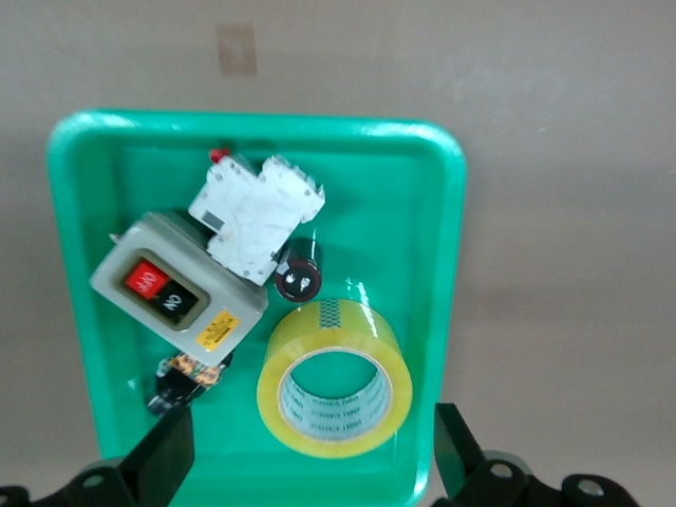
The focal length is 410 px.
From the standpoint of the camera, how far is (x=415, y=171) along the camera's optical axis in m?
0.288

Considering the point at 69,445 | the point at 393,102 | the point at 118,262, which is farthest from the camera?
the point at 69,445

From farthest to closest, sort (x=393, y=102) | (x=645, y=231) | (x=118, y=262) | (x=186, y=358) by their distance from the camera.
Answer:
1. (x=645, y=231)
2. (x=186, y=358)
3. (x=393, y=102)
4. (x=118, y=262)

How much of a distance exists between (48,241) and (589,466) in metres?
0.510

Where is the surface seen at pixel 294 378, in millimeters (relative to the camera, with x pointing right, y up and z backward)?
(-39, -101, -341)

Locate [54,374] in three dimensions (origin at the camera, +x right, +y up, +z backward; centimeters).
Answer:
(-23.0, -9.3, -32.5)

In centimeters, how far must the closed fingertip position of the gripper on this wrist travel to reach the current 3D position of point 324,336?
11.1

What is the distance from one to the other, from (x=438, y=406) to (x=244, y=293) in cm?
16.1

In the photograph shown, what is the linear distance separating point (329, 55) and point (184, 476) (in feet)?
0.809

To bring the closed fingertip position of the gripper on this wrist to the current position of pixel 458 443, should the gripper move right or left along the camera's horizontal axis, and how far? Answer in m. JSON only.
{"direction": "right", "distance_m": 0.045}

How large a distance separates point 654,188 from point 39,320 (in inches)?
18.86

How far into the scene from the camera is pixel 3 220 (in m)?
0.285

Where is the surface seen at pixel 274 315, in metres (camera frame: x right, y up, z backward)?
(-0.053, -0.045, -0.322)

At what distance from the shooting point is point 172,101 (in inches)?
10.54

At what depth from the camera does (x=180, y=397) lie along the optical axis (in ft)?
1.001

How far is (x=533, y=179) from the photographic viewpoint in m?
0.300

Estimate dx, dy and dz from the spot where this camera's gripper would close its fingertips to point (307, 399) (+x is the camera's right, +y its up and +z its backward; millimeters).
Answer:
(-17, -55, -172)

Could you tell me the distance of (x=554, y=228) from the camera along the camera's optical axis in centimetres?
31.3

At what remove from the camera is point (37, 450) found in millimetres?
347

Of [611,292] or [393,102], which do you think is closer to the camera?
[393,102]

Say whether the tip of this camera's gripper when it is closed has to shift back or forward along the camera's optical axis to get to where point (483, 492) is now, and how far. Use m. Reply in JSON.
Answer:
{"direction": "back", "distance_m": 0.069}

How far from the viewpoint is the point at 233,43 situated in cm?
25.9

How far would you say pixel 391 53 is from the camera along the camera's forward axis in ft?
0.876

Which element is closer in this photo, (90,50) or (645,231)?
(90,50)

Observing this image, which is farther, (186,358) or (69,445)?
(69,445)

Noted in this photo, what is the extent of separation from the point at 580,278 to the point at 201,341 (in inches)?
11.55

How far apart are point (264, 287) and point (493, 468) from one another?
0.221m
